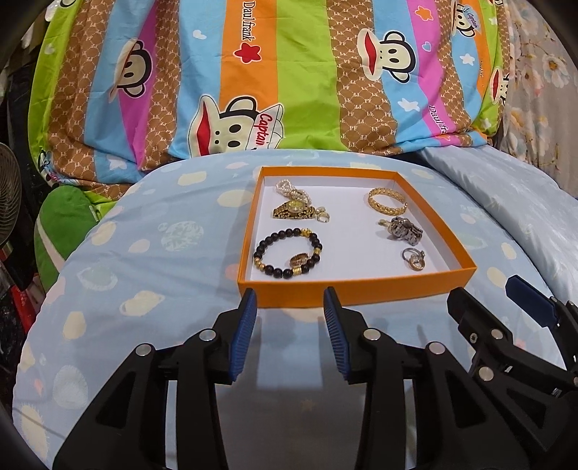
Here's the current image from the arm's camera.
Is point (121, 187) at less than 90 cm from the camera?
[a] Yes
[b] No
Answer:
a
Pick the nearer of point (258, 422) and point (313, 86).
[a] point (313, 86)
[b] point (258, 422)
Answer:
b
Of the two, point (254, 266) and point (417, 340), which is closest to the camera?
[a] point (254, 266)
[b] point (417, 340)
Answer:
b
Say whether point (271, 365) is located less than 9 cm from the camera that shot this.
[a] No
[b] Yes
Answer:
a
Say the depth of point (179, 87).
[a] 40 cm
[b] 21 cm
[c] 78 cm
Answer:
a
Measure how far point (313, 86) and point (417, 340) are from each other.
[a] 52 cm
[b] 32 cm
Answer:
a
